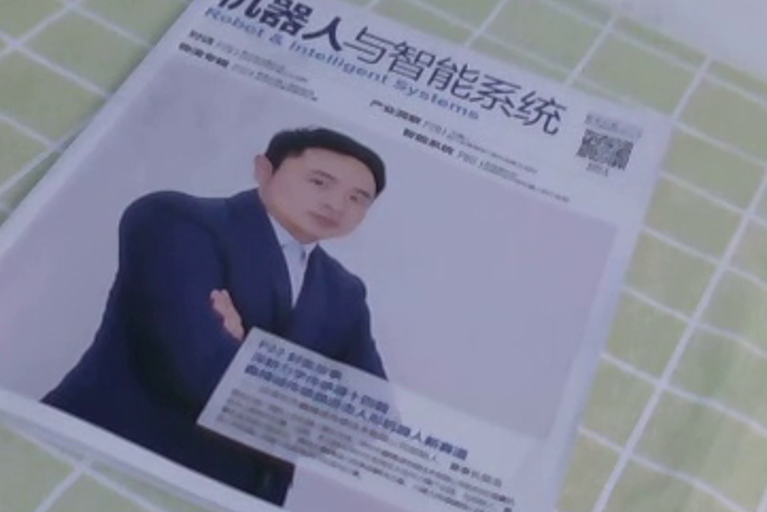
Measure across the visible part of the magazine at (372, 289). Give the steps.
Physical size ~ 21.2 cm
Edges: (59, 159), (589, 380)
Size in pixels = sqrt((589 - 59)**2 + (380 - 159)**2) = 574 px
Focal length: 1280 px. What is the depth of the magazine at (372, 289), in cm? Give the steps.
Distance = focal length * physical size / size in pixels = 1280 * 21.2 / 574 = 47.3 cm
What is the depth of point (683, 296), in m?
0.50
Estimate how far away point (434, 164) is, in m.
0.52
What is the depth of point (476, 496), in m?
0.42
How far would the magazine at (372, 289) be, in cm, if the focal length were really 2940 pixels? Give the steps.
Distance = focal length * physical size / size in pixels = 2940 * 21.2 / 574 = 108.6 cm
